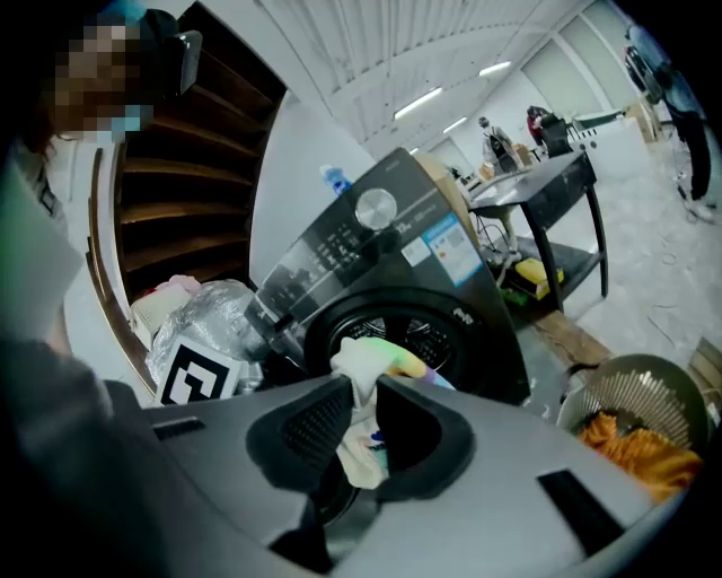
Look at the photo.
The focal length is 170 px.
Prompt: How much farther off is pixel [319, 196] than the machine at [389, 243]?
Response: 117.9 centimetres

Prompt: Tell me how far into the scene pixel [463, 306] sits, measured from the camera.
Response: 29.6 centimetres

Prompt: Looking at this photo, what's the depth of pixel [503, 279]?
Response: 89.2 centimetres

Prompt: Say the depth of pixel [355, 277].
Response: 30.6 centimetres

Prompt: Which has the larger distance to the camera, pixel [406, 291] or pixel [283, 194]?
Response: pixel [283, 194]

